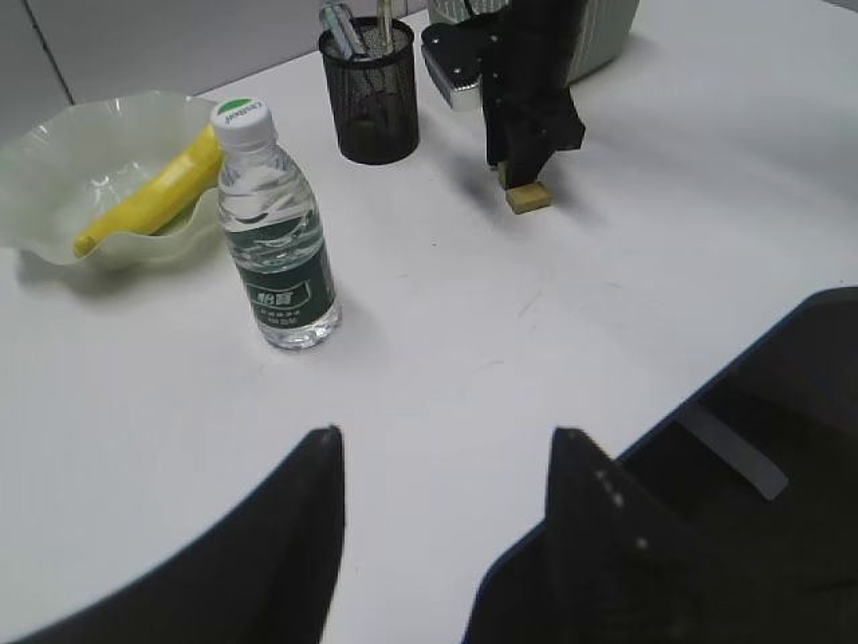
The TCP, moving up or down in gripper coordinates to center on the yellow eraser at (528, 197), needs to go 45 mm down.
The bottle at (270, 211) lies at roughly 370 mm from the camera.
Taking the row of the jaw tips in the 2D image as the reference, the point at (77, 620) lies below it.
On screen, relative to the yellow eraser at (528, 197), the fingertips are lower.
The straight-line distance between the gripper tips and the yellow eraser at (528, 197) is 437 mm.
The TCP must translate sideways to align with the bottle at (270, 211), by 93 mm to the left.
